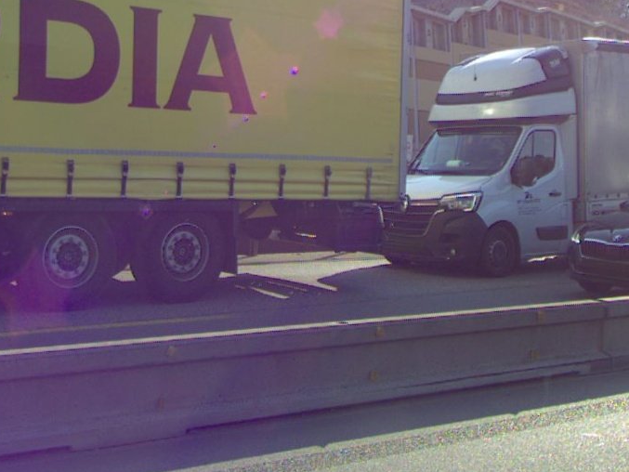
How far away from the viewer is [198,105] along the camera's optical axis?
31.2 feet

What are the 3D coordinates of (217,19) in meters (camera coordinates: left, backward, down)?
(1.03, -9.58, -2.21)

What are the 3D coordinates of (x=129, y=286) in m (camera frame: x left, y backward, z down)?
(2.04, -9.95, 0.54)

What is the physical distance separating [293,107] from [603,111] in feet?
19.6

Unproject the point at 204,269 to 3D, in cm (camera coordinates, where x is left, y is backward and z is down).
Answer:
(117, -967, 35)

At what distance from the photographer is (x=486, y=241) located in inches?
515

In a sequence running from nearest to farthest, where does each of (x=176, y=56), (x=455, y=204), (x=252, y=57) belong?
1. (x=176, y=56)
2. (x=252, y=57)
3. (x=455, y=204)

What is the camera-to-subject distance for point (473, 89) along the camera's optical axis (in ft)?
44.4

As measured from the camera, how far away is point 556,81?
44.9 feet

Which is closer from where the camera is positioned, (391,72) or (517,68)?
(391,72)

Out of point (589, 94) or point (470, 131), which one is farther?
point (470, 131)

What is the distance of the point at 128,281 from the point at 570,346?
198 inches

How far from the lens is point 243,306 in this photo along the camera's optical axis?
9240mm

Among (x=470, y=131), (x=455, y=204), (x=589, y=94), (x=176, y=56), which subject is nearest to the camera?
(x=176, y=56)

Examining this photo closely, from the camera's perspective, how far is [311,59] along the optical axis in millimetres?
10409

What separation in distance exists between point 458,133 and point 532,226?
170cm

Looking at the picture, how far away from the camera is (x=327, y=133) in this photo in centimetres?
1064

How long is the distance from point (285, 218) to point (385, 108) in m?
2.23

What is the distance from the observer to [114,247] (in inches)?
454

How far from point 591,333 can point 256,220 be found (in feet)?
19.4

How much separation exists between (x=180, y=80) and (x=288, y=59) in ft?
4.72

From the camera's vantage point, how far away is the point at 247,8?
980 centimetres

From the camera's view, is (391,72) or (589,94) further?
(589,94)
